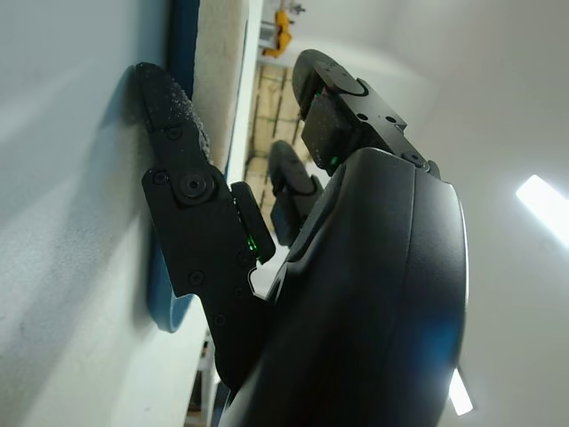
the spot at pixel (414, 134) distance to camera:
3.74 m.
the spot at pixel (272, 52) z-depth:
3.45 m.
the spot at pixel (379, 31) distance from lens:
3.51 m.
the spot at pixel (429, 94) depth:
3.50 m.
